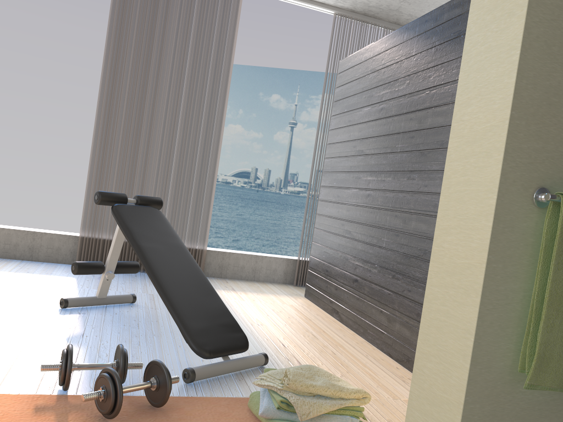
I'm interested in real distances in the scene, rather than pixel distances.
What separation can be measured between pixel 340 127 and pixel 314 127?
30225mm

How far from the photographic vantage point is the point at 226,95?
4527 mm

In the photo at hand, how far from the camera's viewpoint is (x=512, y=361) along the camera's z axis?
1.09m

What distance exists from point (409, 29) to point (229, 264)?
265 cm

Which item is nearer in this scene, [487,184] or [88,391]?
[487,184]

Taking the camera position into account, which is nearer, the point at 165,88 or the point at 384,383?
the point at 384,383

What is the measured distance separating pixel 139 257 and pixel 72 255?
207cm

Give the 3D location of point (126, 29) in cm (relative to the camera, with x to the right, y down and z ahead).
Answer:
(-134, -157, 423)

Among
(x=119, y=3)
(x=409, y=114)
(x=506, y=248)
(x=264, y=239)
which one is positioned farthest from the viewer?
(x=264, y=239)

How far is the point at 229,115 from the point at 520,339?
115 feet

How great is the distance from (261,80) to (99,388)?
113 ft

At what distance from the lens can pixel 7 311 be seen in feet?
9.04

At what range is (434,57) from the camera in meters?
2.92

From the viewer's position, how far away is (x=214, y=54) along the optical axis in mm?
4502

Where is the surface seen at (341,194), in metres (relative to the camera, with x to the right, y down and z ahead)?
(0.48, -0.13, 3.94)

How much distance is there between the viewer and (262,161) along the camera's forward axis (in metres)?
34.7

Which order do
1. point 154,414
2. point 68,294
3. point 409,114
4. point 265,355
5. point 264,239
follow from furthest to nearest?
point 264,239 > point 68,294 > point 409,114 > point 265,355 > point 154,414

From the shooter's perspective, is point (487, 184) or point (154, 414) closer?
point (487, 184)

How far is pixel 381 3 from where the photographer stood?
14.8 feet

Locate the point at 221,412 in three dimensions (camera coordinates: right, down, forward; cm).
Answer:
(-23, 79, 190)

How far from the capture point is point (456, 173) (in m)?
1.18

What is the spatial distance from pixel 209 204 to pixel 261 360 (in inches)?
92.1

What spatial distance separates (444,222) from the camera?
1.20m
